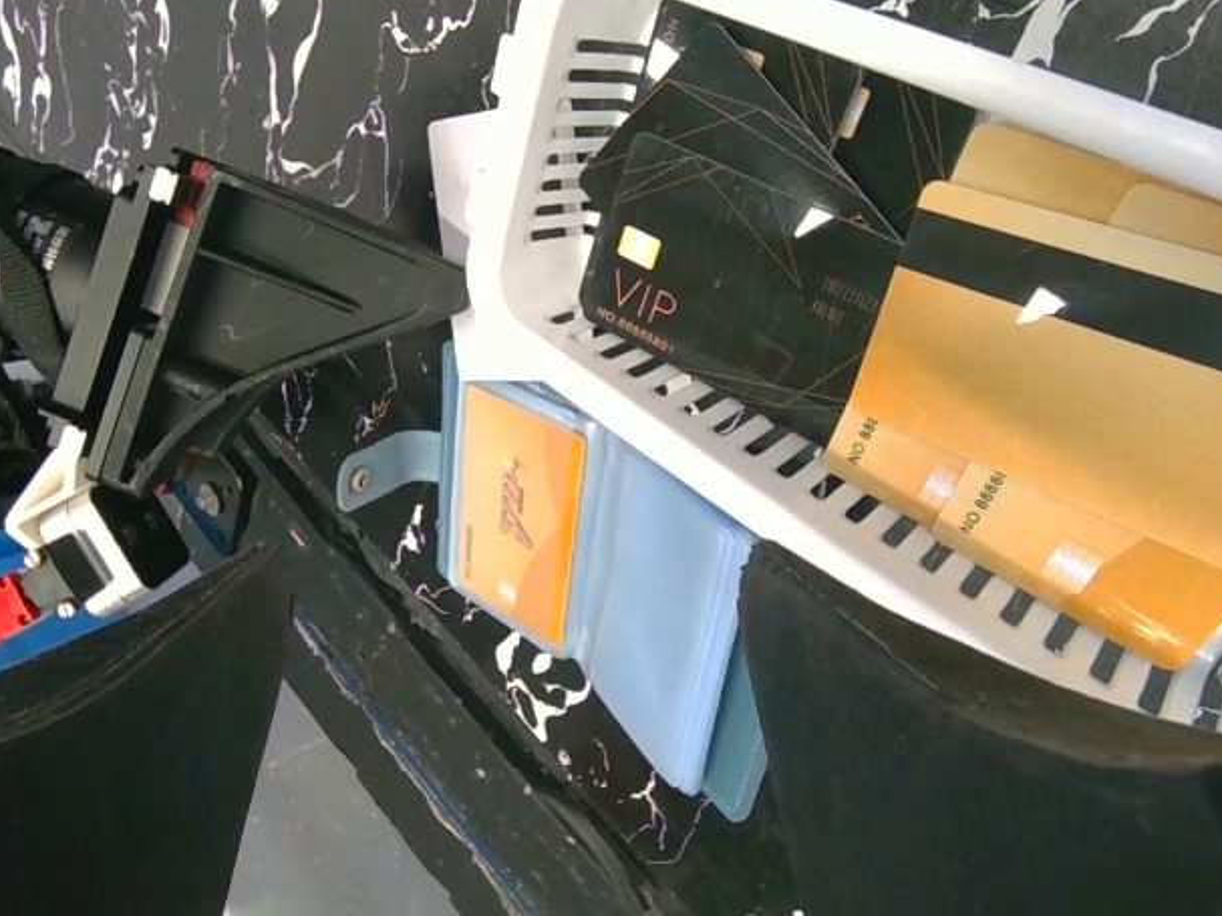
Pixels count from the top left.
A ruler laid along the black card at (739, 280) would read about 7.4 centimeters.
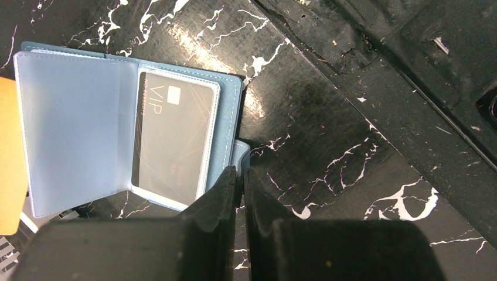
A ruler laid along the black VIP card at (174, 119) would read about 8.4 centimeters.
